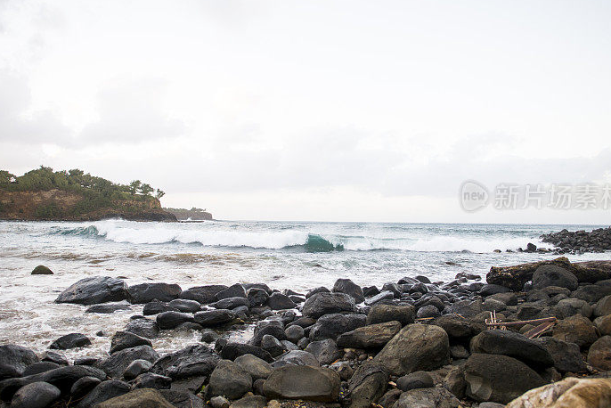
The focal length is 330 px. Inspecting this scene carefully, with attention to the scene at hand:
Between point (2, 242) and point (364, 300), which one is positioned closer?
point (364, 300)

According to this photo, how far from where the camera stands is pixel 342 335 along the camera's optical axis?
457cm

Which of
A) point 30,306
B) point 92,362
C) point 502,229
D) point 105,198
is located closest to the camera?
point 92,362

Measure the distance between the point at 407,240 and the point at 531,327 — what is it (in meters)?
21.0

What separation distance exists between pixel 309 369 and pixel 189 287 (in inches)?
253

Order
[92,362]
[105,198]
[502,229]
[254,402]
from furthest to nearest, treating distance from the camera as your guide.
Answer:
[105,198] > [502,229] > [92,362] > [254,402]

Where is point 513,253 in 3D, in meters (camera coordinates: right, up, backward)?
(13.28, -3.17, -21.53)

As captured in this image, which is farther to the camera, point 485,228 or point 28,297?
point 485,228

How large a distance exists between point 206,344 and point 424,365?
10.0 ft

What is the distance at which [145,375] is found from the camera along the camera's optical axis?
3.51m

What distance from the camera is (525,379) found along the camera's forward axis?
281 centimetres

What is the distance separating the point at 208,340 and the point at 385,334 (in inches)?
103

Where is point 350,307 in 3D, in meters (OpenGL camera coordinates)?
(0.83, -1.92, -6.23)

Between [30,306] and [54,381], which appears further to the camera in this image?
[30,306]

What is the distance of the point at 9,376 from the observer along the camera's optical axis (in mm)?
3366

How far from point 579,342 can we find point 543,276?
4963mm

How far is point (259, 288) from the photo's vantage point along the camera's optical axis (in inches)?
311

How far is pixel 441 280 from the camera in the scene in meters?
11.1

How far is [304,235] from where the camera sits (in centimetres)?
2267

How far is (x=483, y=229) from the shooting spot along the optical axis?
53.1m

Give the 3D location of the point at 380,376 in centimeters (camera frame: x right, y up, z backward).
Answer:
(71, -164, -322)

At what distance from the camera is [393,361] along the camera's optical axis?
356 centimetres

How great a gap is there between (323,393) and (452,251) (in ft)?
69.6
